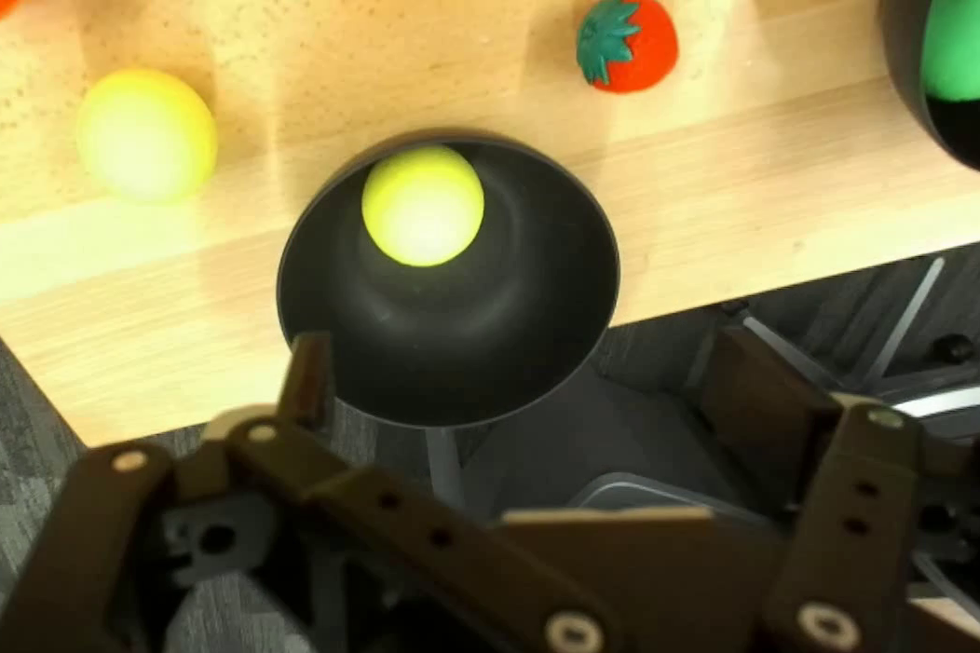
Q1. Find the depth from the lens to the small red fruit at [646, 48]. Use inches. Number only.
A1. 11.5

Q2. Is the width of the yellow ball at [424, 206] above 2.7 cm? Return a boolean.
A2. true

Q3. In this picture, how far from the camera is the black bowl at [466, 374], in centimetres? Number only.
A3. 40.1

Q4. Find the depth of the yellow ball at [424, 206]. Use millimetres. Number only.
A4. 314

